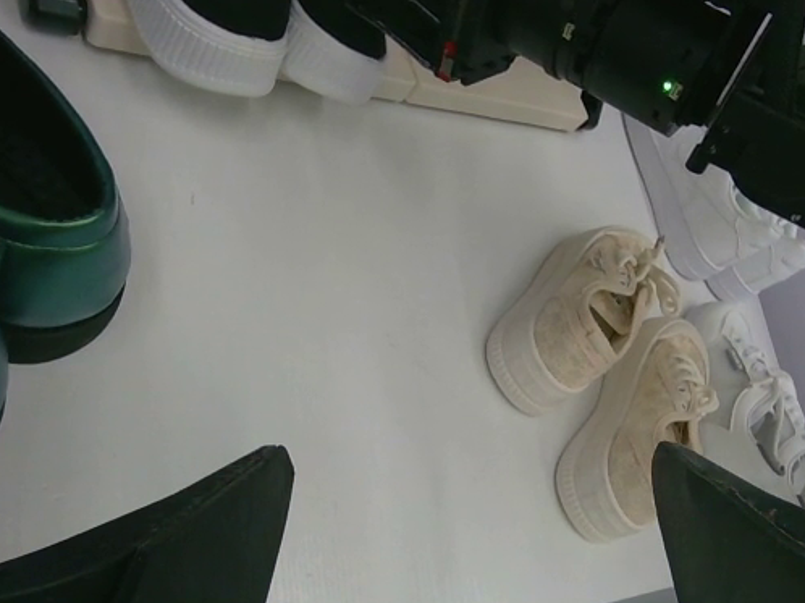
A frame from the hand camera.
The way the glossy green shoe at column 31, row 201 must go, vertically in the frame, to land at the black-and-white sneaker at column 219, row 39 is up.
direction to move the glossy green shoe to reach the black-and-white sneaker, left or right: right
